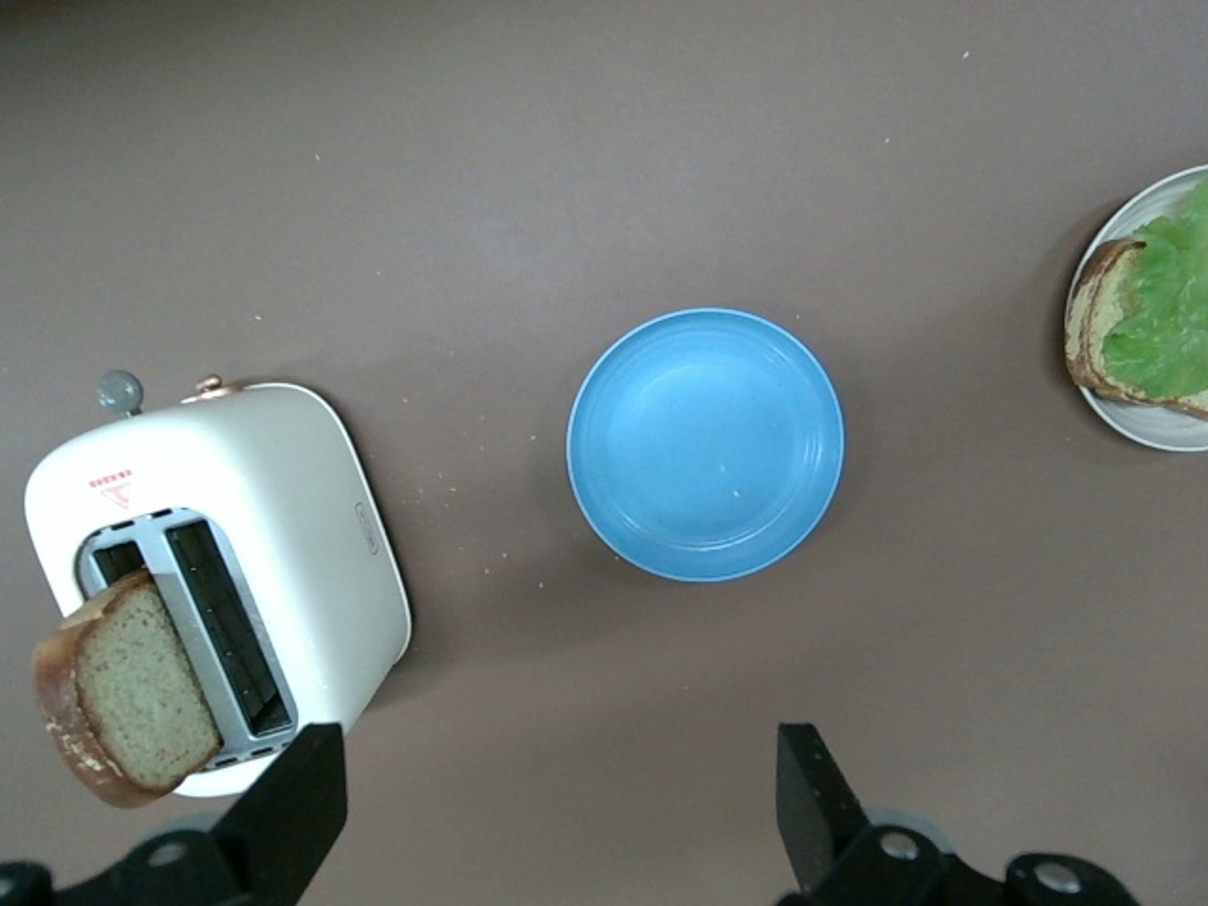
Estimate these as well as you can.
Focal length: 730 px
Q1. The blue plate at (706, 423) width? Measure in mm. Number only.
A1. 199

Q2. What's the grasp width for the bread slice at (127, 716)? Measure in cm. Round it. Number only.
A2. 8

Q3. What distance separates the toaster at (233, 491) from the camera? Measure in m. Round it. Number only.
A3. 0.39

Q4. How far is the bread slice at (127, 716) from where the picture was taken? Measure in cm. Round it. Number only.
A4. 36

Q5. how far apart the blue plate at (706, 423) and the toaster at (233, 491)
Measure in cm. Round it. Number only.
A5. 31

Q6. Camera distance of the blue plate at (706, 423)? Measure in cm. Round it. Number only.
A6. 54

